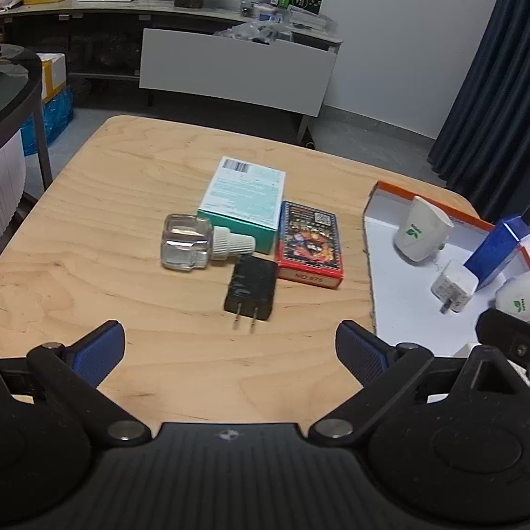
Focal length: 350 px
Identify the smaller object in real life: the red card pack or the black plug adapter.
Answer: black plug adapter
The black plug adapter stays where it is. Does the teal box at (x=245, y=203) need to move up or down in the image to get there?
Answer: down
So if the white cap at (x=239, y=244) were to go to where the teal box at (x=245, y=203) is, what's that move in the camera's left/right, up/down and forward/back? Use cm. Count right and up and forward as positive.
Answer: (+0.6, +3.7, +2.6)
